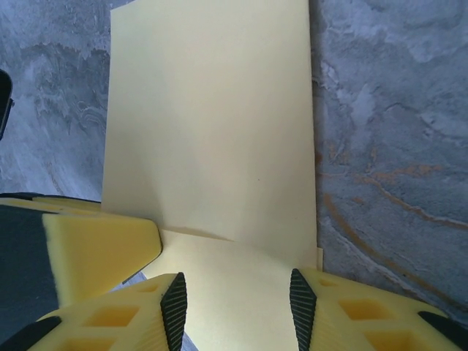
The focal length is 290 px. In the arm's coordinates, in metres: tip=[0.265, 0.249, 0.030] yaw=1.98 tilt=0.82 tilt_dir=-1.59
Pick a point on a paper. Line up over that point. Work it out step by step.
Paper: pixel (210, 139)
Where the gripper would land: (261, 271)
Offset right in the picture ≈ -0.021 m
Offset up in the picture ≈ 0.047 m
Picture right, in the arm's axes = (cos(yaw), sin(yaw)) = (cos(1.98), sin(1.98)) = (-0.398, 0.917)
Picture up, in the arm's axes = (-sin(yaw), cos(yaw)) = (-0.917, -0.398)
Move = offset right × picture right + offset up × picture up = -0.021 × (-0.398, 0.917) + 0.047 × (-0.917, -0.398) = (-0.035, -0.038) m
Target = tip + move = (0.265, 0.249) + (-0.035, -0.038) = (0.230, 0.211) m
Length of the move = √((-0.035)² + (-0.038)²) = 0.052 m
Lined up before moving (within 0.02 m)? 0.052 ≥ 0.02, so no
